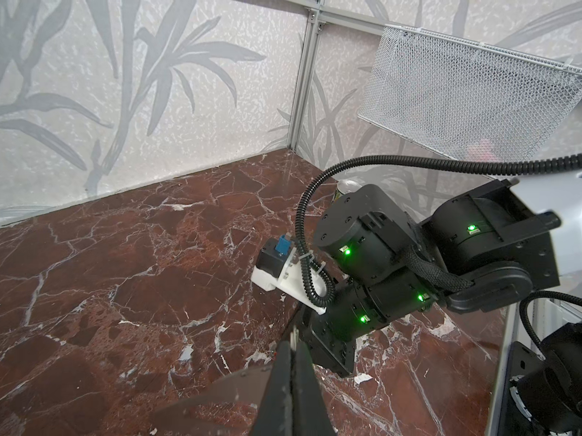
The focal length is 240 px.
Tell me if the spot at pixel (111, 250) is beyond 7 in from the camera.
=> yes
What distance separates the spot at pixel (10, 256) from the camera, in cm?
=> Estimated at 37.9 cm.
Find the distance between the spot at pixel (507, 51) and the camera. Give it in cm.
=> Roughly 45.3 cm.
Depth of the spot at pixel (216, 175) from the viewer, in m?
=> It's about 0.644 m away.
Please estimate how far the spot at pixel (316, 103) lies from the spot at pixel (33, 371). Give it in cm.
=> My estimate is 82.4 cm.
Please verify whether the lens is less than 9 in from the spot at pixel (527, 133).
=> no
